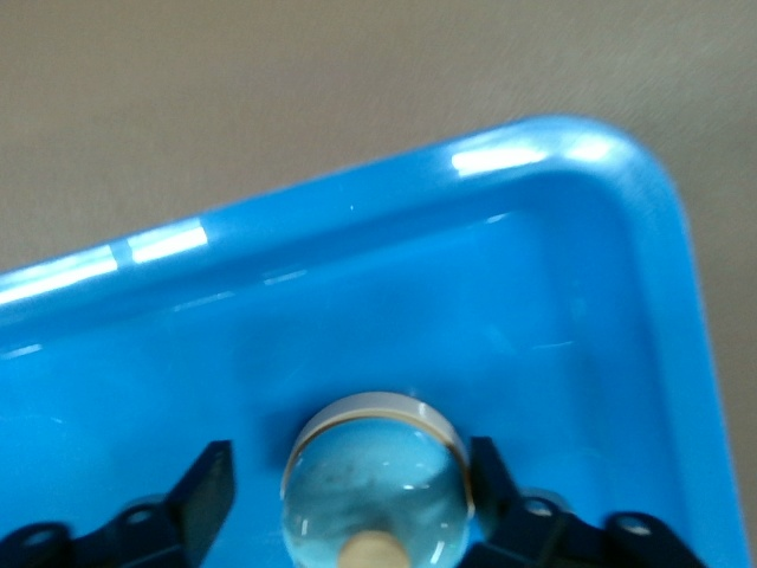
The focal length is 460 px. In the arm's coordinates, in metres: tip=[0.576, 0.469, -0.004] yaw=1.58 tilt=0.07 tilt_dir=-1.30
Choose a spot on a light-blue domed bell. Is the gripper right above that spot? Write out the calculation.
Light-blue domed bell: pixel (376, 485)
Going straight down, the gripper lands at: (351, 452)
Error right in the image ≈ 0.012 m
Error up in the image ≈ 0.013 m, after correcting for the viewing angle (in raw pixels, the point is below the landing spot)
Image right, in the arm's axes = (cos(yaw), sin(yaw)) = (cos(1.58), sin(1.58)) = (-0.009, 1.000)
Image up, in the arm's axes = (-sin(yaw), cos(yaw)) = (-1.000, -0.009)
Move = error right × image right + error up × image up = 0.012 × (-0.009, 1.000) + 0.013 × (-1.000, -0.009) = (-0.013, 0.012) m
Target = tip + move = (0.576, 0.469) + (-0.013, 0.012) = (0.563, 0.481) m
Distance to move = √((-0.013)² + 0.012²) = 0.018 m
Lined up (within 0.02 m)? 0.018 < 0.02, so yes
